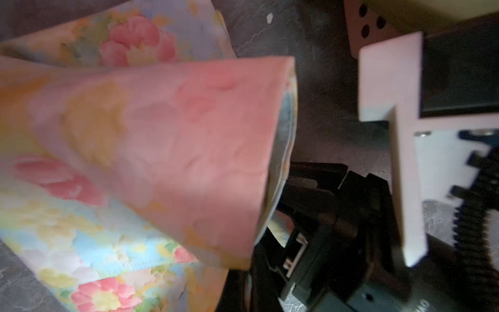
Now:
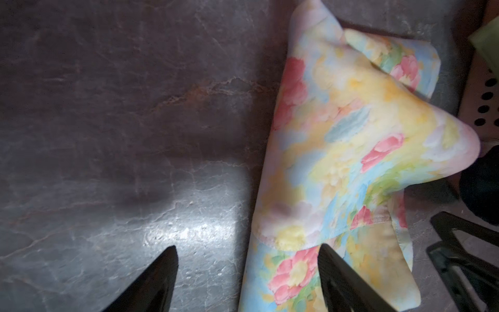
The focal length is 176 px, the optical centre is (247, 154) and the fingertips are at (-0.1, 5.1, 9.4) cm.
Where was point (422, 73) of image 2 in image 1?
[171, 27]
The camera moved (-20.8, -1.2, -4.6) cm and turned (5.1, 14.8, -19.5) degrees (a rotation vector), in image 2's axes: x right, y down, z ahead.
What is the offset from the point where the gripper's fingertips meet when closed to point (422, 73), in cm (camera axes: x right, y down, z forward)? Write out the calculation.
Match in image 1: (171, 27)
Lens distortion: small
Without the rotation = (171, 27) rotated by (-5.1, -14.8, 19.5) degrees = (168, 10)
Parallax in x = 168 − 422 = -254 px
Pixels from centre = 168 − 247 = -79 px
Depth = (focal length × move right − pixels from centre × move ahead) ÷ parallax = (176 × (-20.8) − (-79) × (-4.6)) ÷ (-254) = (-3660.8 − 363.4) ÷ (-254) = -4024.2 ÷ (-254) = 15.8 cm
Right of the camera ≈ 15.8 cm
Down from the camera ≈ -6.9 cm
From the fingertips = (right, down, depth) − fingertips = (15.8, -6.9, 15.8) − (-0.1, 5.1, 9.4) = (15.9, -12.0, 6.4) cm
Between the fingers? no
